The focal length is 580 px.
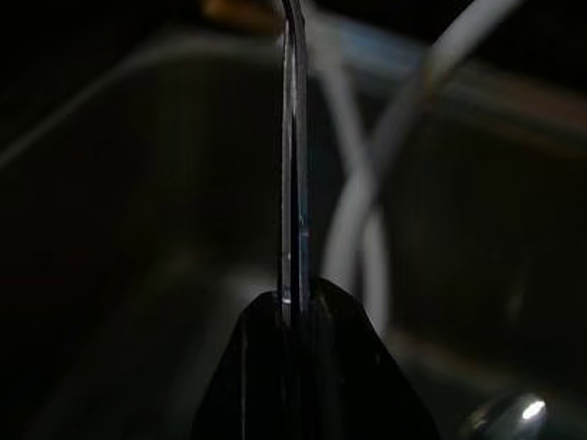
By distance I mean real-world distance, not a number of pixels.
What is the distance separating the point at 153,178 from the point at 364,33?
0.14 metres

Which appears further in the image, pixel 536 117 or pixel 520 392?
pixel 520 392

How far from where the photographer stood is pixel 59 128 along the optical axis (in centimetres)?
25.7

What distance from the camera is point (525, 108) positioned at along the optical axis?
0.30 m

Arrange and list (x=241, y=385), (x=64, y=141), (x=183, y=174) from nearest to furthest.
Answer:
(x=241, y=385), (x=64, y=141), (x=183, y=174)

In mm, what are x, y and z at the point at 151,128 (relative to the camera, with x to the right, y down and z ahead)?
(-78, -50, 310)

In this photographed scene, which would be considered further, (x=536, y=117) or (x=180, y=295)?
(x=180, y=295)

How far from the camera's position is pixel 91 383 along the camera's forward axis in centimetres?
33.8

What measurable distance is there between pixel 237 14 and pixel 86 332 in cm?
20.6

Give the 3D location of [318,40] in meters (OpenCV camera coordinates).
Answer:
(0.013, -0.095, 0.307)

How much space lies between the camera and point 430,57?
19.1cm

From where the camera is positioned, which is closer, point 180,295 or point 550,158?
point 550,158

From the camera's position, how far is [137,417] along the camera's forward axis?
33.9 cm

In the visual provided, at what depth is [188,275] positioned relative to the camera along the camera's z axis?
15.16 inches

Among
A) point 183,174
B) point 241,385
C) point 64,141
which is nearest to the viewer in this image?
point 241,385

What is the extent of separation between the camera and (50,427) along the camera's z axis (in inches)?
12.47

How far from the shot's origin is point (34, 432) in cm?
31.0

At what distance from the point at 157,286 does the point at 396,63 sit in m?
0.20

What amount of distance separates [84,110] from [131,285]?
0.13m

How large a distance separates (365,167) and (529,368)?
0.26 meters

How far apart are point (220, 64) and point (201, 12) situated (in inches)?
1.42

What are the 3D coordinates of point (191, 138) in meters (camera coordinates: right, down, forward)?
(-0.059, -0.047, 0.327)

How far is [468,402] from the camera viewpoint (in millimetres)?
377
